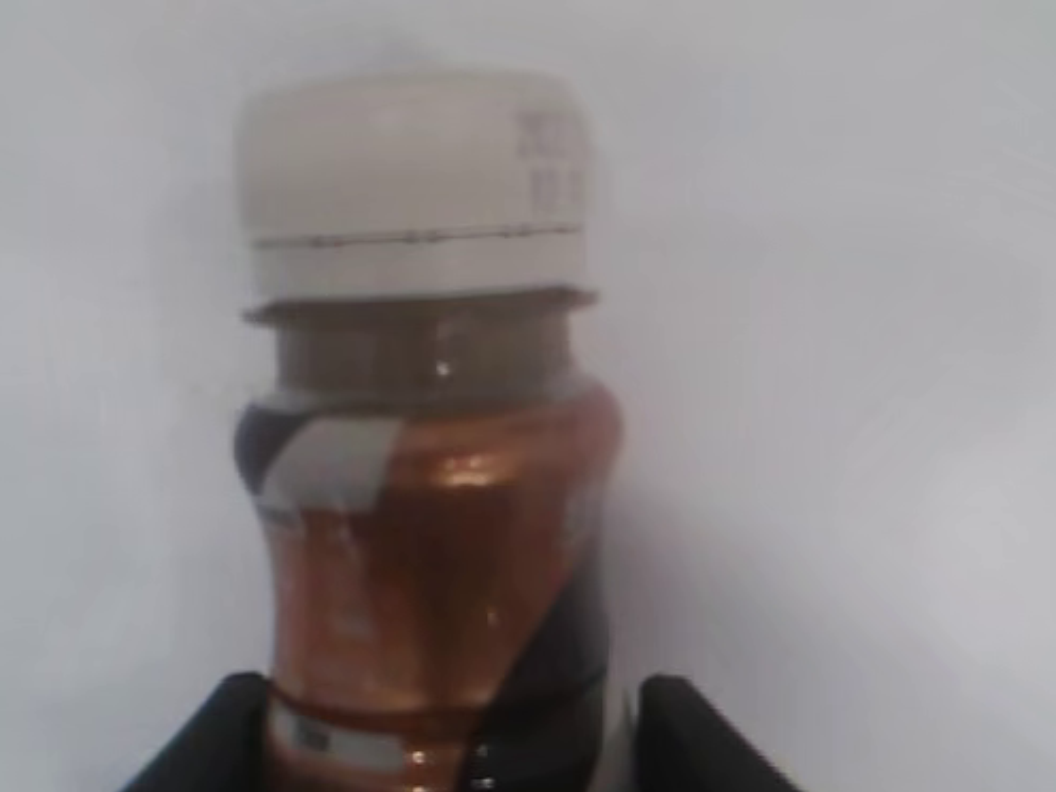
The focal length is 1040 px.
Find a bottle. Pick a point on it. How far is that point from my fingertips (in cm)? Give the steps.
Where the fingertips would meet: at (456, 751), depth ≈ 12.0 cm
Bottle: at (429, 448), depth ≈ 8.7 cm
Forward = object depth - fingertip depth = 8.7 - 12.0 = -3.3 cm
Right of the fingertips ≈ -0.3 cm
Down from the fingertips ≈ -3.4 cm
Distance = sqrt(forward^2 + right^2 + down^2) = sqrt((-3.3)^2 + (-0.3)^2 + (-3.4)^2) = 4.7 cm
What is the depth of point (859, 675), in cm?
14.1
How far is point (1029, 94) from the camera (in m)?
0.120
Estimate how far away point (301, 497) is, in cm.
9.1
